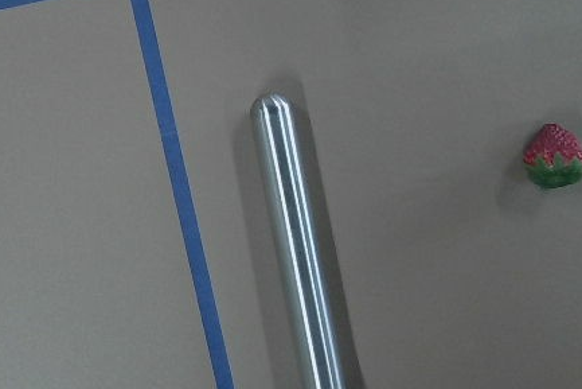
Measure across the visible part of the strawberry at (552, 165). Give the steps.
Physical size ≈ 3.3 cm
Edge pixels: (540, 185), (573, 134)
Size in the image = √((573 − 540)² + (185 − 134)²) = 61 px
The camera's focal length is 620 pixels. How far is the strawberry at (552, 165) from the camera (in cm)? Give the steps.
Depth = focal length × physical size ÷ size in the image = 620 × 3.3 ÷ 61 = 33.5 cm
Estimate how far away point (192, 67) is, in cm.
35.8
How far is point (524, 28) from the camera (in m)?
0.364
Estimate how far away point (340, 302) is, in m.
0.367
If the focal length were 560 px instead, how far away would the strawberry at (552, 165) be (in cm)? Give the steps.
Depth = focal length × physical size ÷ size in the image = 560 × 3.3 ÷ 61 = 30.3 cm
